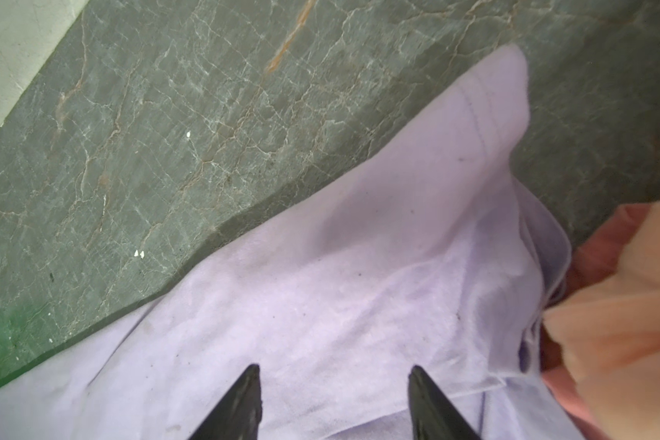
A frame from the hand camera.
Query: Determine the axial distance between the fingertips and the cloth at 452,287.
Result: about 5.0 centimeters
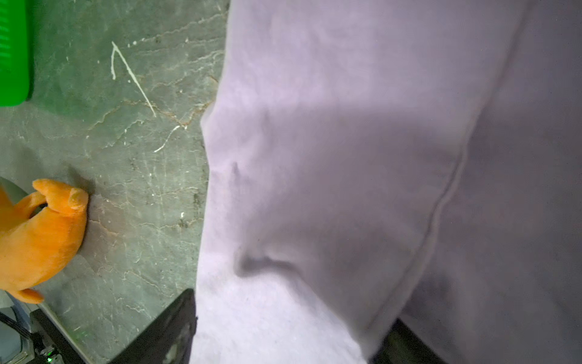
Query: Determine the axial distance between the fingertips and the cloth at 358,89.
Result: about 2.9 centimeters
